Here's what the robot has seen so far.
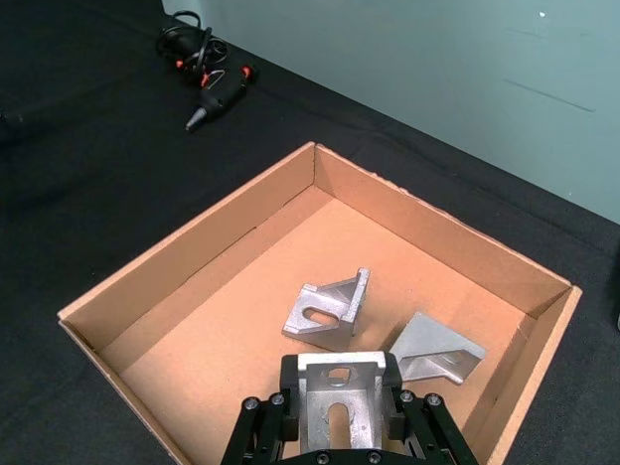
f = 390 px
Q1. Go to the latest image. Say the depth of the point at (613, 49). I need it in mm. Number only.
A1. 458

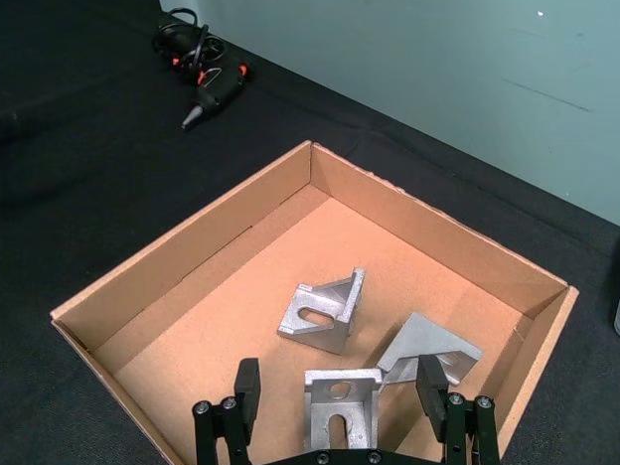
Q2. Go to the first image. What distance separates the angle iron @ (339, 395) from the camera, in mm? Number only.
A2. 161

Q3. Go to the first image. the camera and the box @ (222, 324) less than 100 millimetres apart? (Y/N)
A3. N

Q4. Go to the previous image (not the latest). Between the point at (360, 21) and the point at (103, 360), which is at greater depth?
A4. point at (360, 21)

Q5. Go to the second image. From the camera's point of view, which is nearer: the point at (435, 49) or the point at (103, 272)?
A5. point at (103, 272)

